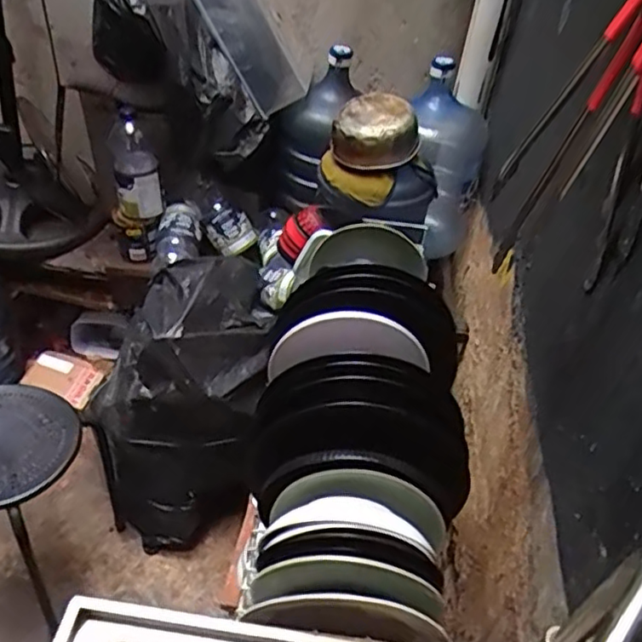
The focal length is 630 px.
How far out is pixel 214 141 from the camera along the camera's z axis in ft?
4.704

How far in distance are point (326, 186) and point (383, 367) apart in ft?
2.215

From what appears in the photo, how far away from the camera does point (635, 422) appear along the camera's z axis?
67.3cm

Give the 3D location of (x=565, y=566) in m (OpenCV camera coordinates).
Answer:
(0.291, 0.292, 0.750)

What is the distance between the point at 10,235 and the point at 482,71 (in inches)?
49.11

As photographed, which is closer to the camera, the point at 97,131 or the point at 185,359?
the point at 185,359

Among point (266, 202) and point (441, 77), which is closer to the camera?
point (441, 77)

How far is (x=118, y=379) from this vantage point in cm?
128.0

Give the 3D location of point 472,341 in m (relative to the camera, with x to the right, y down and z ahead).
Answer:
(0.339, 0.047, 1.416)

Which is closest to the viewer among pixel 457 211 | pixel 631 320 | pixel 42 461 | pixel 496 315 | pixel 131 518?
pixel 631 320

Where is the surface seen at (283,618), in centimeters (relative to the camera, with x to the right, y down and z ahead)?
(-3.8, 30.5, 64.7)

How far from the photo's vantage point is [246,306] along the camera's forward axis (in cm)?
137.6

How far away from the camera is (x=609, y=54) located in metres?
0.615

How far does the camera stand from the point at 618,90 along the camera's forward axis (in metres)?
0.612

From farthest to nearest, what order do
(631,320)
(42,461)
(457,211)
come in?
(457,211) → (42,461) → (631,320)

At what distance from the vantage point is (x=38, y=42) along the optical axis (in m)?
1.697

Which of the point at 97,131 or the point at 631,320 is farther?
the point at 97,131

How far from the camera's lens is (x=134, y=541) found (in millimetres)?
1491

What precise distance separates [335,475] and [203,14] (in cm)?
107.5

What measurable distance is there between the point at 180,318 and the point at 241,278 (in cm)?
21.1

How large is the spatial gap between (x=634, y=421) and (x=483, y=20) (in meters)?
1.056

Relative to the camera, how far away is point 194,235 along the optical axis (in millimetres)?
1585

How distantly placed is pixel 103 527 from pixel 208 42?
1.136 metres
